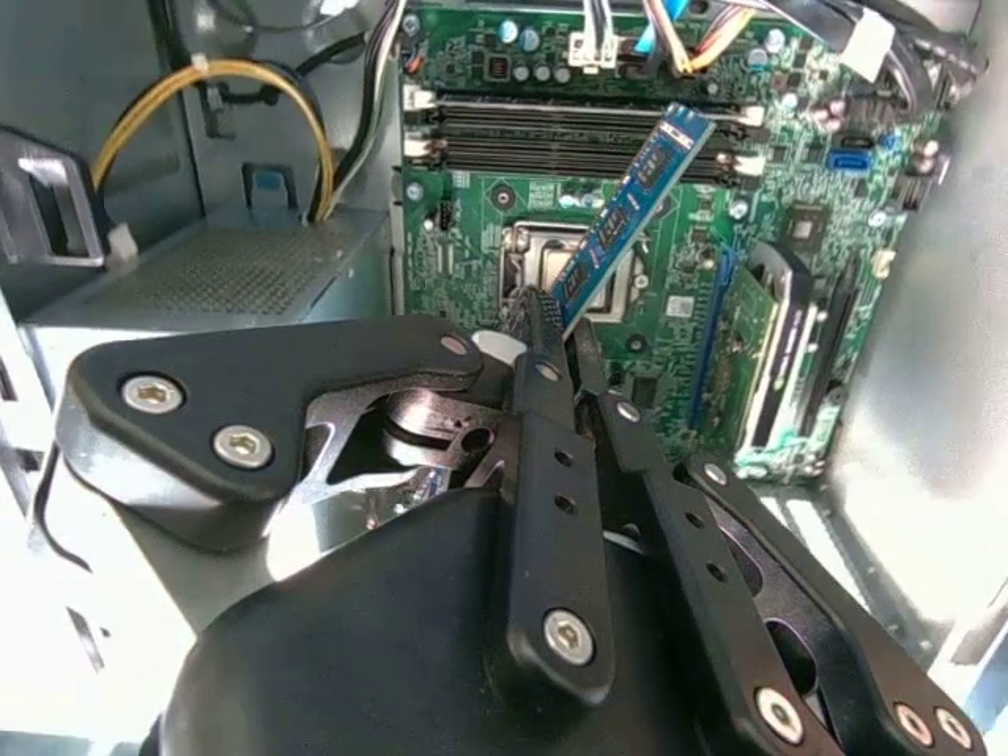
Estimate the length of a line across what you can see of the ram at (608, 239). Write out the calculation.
Physical span ≈ 5.7 cm
Edge pixels: (561, 312), (694, 112)
Apparent span = √((694 - 561)² + (312 - 112)²) = 240 px
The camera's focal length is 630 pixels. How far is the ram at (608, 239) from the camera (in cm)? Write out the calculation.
Distance from the camera = focal length × physical span / apparent span = 630 × 5.7 / 240 = 15.0 cm
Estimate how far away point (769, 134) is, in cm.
26.6
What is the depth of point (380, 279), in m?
0.313
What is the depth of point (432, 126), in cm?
28.0
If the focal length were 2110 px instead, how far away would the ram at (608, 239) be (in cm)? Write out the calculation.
Distance from the camera = focal length × physical span / apparent span = 2110 × 5.7 / 240 = 50.1 cm
